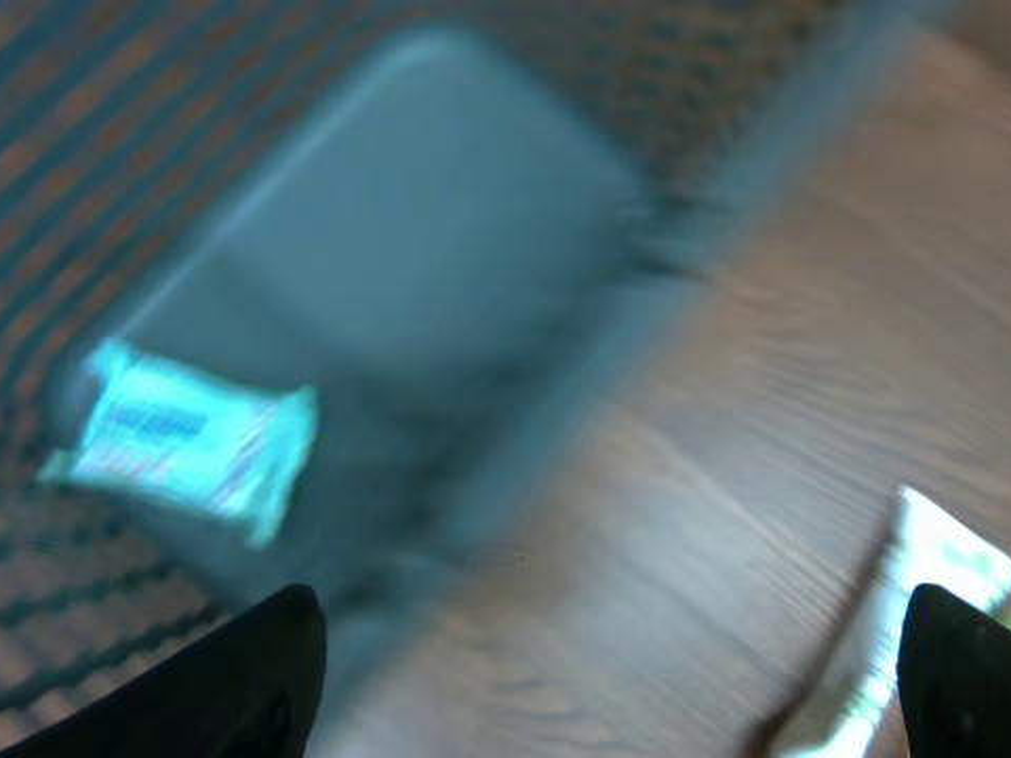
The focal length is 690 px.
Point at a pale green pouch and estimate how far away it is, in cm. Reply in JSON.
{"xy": [192, 443], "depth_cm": 37.2}
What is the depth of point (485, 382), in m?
0.41
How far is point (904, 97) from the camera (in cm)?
50.1
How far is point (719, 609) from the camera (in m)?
0.43
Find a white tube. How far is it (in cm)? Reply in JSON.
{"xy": [938, 554], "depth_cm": 42.1}
